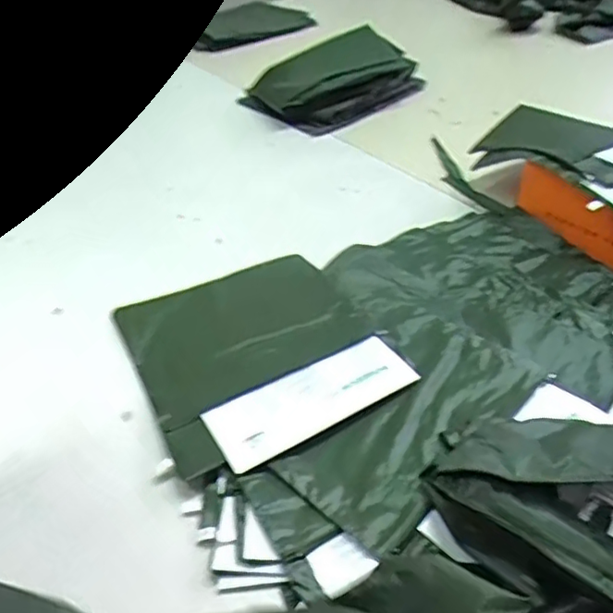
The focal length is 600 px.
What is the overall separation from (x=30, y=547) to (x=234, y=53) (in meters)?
1.295

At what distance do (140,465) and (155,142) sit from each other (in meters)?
0.723

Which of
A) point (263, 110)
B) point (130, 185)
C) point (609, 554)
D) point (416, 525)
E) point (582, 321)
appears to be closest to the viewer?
point (609, 554)

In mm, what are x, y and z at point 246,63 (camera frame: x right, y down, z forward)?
(-153, -618, 1515)

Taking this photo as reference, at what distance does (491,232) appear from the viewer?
85.4cm

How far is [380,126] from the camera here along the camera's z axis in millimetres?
1177

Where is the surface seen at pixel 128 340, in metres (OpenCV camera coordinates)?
(-0.222, 0.042, 0.742)

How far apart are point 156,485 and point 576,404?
0.418 meters

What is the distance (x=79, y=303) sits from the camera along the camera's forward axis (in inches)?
31.49

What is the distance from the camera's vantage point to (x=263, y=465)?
0.565 metres

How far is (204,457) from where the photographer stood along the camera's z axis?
22.54 inches

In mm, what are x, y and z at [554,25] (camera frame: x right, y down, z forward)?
(611, -693, 1468)

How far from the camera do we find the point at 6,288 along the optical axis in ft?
2.739

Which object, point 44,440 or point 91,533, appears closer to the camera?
point 91,533

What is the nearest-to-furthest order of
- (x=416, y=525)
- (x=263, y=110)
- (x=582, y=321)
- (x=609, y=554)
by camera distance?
(x=609, y=554) → (x=416, y=525) → (x=582, y=321) → (x=263, y=110)

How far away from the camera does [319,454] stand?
57.3 cm

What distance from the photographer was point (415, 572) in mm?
409

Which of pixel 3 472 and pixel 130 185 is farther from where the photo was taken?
pixel 130 185

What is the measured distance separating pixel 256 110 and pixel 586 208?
72.3cm

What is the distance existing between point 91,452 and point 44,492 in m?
0.055

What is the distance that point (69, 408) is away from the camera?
65.7 centimetres

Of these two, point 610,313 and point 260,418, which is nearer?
point 260,418

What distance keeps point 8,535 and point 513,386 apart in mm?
500
